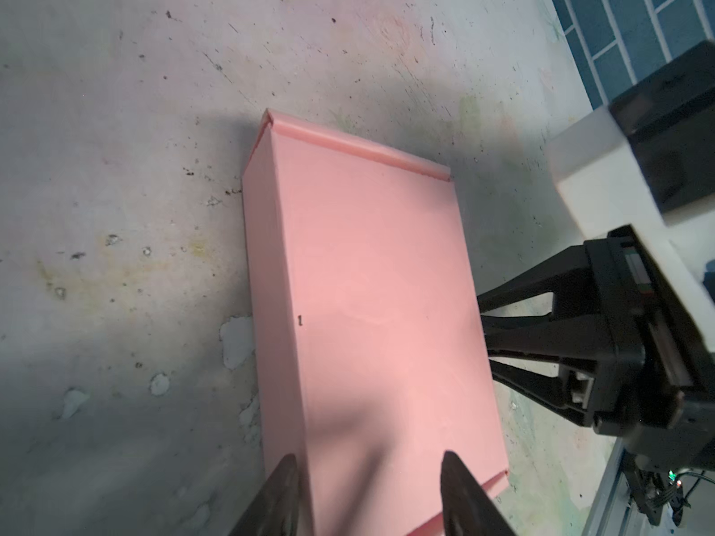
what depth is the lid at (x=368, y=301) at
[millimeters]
117 millimeters
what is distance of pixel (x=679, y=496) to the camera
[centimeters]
34.2 centimeters
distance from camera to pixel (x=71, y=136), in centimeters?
12.0 centimeters
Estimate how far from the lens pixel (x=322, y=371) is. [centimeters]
9.9 centimeters
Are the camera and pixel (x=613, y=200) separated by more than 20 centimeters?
No
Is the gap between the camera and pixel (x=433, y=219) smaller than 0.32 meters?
Yes
